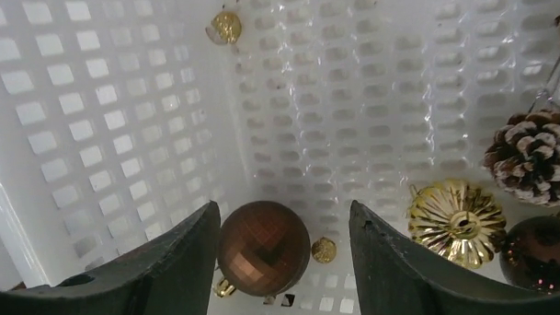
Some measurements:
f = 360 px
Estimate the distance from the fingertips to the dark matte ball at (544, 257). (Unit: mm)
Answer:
Approximately 103 millimeters.
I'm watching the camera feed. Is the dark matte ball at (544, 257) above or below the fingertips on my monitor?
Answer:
In the image, the dark matte ball at (544, 257) is below the fingertips.
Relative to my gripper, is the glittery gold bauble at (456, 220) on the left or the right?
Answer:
Right.
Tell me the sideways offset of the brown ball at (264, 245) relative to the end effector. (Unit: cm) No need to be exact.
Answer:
Left by 1 centimeter.
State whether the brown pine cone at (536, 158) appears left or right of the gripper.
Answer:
Right.
